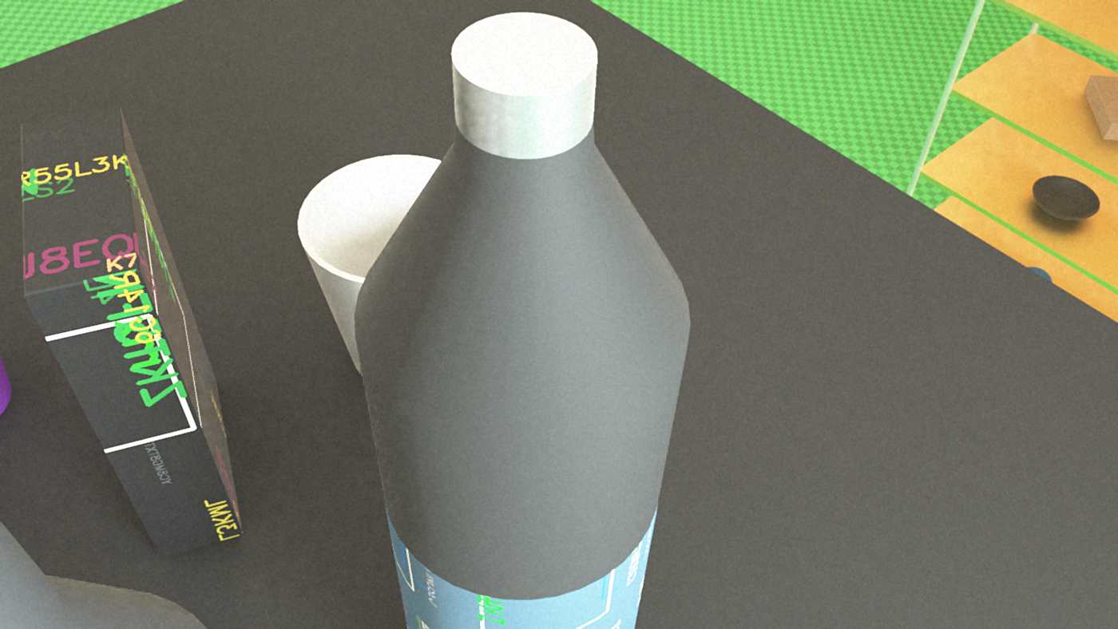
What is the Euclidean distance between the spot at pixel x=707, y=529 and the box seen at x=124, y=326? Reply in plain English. A string stretched from the spot at pixel x=707, y=529 to the box seen at x=124, y=326 would measure 277 mm.
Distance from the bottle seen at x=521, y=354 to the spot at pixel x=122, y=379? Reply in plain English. The Euclidean distance from the spot at pixel x=122, y=379 to the bottle seen at x=521, y=354 measures 218 mm.
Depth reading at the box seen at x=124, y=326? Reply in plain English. Seen from the camera, the box seen at x=124, y=326 lies at a depth of 366 mm.
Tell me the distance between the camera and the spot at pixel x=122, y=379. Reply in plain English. The estimated depth of the spot at pixel x=122, y=379 from the camera is 385 mm.
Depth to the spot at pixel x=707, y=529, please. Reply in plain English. The depth of the spot at pixel x=707, y=529 is 492 mm.
